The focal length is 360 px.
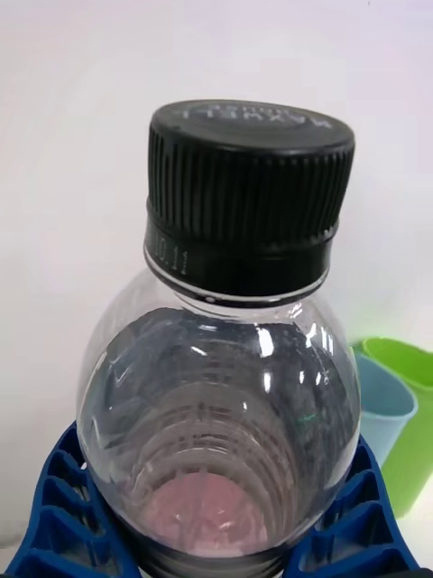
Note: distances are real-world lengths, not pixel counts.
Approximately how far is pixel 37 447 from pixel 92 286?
174mm

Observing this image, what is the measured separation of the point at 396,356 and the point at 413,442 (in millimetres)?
159

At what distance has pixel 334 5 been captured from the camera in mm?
334

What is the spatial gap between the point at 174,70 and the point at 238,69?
63 mm

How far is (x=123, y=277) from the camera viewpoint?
0.327 m

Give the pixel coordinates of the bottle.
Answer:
(222, 379)

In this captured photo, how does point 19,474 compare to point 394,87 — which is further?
point 394,87

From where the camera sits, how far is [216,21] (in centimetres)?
29.0

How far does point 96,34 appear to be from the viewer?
253 mm

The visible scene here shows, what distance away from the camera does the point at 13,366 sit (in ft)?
1.007

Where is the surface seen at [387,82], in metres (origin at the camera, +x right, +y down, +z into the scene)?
(0.196, -0.237, 0.400)

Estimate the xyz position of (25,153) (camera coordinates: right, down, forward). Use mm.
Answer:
(-138, -100, 256)

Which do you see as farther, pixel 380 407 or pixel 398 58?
pixel 380 407

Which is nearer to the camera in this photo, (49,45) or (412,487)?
(49,45)

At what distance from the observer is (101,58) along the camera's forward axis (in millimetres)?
259

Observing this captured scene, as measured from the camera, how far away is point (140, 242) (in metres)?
0.322

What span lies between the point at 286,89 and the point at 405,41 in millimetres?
168

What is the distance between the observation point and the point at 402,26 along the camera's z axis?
14.94 inches
